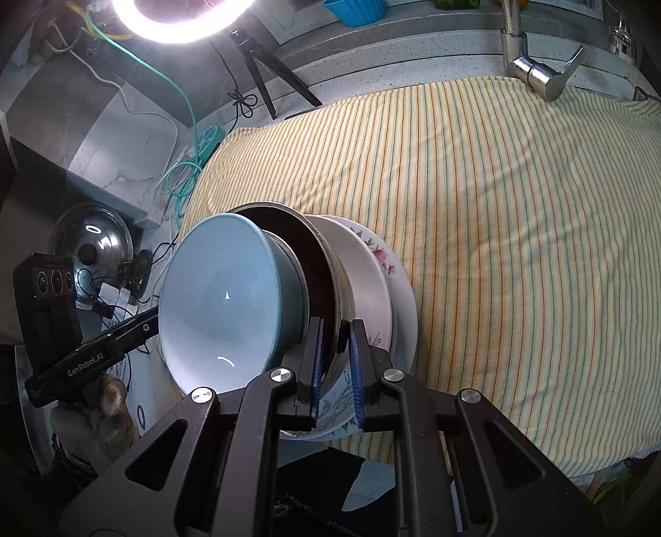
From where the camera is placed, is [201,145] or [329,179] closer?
[329,179]

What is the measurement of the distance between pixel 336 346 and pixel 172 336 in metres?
0.11

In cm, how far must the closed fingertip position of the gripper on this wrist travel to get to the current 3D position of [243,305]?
5.1

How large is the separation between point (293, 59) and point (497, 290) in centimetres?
51.7

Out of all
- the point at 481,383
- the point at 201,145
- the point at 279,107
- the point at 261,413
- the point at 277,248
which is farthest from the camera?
the point at 201,145

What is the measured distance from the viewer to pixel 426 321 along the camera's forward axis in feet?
0.60

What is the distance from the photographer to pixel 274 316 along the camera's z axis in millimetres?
108

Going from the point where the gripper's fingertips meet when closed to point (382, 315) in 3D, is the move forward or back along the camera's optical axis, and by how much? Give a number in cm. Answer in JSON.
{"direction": "forward", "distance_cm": 2.8}

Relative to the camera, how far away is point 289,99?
0.45 meters

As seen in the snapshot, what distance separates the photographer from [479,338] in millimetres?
161

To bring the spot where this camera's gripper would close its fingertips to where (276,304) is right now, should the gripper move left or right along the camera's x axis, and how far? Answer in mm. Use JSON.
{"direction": "left", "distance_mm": 25}

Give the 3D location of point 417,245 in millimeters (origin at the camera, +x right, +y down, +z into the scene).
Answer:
(73, -14, 206)

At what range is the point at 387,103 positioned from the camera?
0.28m

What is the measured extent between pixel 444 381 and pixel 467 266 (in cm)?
9.1

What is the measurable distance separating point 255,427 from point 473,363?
0.17 m

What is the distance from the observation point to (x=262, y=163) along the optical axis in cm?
34.8

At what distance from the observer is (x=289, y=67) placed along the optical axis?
1.322ft

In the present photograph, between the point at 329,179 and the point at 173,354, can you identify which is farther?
the point at 329,179

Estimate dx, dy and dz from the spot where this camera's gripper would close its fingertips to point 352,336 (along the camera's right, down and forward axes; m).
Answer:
(0.008, -0.004, -0.023)

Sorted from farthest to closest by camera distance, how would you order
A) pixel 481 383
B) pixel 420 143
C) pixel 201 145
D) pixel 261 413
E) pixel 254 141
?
pixel 201 145
pixel 254 141
pixel 420 143
pixel 481 383
pixel 261 413

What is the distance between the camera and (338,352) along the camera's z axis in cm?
11.9

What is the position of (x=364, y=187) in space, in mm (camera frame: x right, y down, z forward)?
(33, -74, 247)

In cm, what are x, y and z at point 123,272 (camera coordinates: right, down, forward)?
(-57.8, 2.8, 53.4)

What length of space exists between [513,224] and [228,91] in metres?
0.63

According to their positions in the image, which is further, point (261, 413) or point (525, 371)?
point (525, 371)

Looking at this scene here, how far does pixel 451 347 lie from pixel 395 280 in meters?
0.07

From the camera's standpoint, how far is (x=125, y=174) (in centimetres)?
46.1
